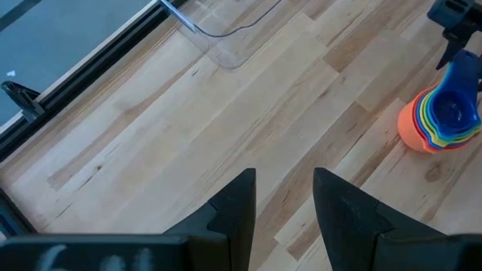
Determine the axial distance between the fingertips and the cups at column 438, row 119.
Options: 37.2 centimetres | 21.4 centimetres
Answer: 21.4 centimetres
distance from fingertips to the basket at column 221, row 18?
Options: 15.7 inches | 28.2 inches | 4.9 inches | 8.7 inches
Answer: 15.7 inches
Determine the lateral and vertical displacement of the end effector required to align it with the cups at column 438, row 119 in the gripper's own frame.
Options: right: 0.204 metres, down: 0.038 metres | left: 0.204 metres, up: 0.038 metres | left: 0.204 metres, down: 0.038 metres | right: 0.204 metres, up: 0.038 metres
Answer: right: 0.204 metres, down: 0.038 metres
